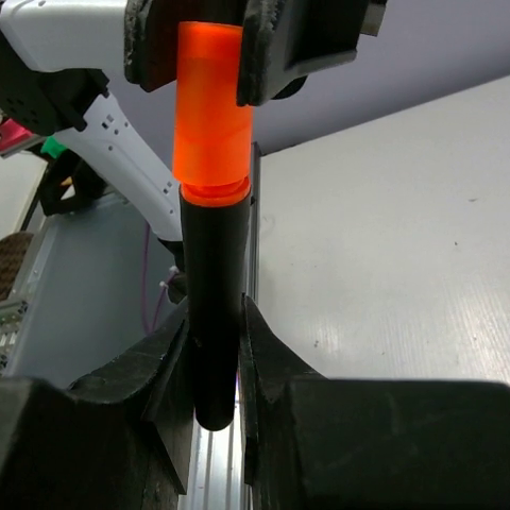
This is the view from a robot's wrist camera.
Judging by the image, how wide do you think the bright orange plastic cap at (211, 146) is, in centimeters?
1.5 cm
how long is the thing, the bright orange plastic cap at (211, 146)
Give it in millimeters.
35 mm
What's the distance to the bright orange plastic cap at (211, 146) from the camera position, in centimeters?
8.4 cm
